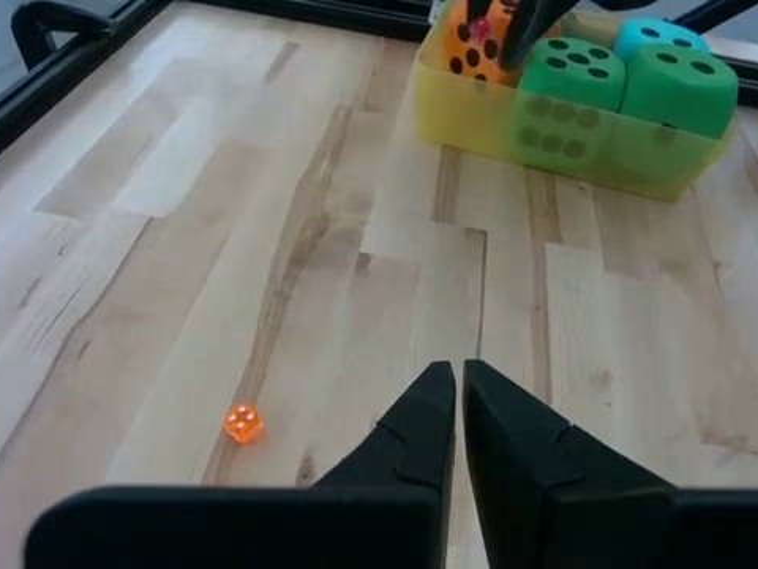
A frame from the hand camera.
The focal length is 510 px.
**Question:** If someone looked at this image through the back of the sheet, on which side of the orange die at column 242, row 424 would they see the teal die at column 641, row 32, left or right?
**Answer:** left

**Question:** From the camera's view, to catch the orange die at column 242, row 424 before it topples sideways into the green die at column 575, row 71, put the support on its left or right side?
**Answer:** right

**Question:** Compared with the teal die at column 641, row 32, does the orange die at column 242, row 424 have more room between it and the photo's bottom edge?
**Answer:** no

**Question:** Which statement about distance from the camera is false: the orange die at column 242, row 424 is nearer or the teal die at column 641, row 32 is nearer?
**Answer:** the teal die is nearer

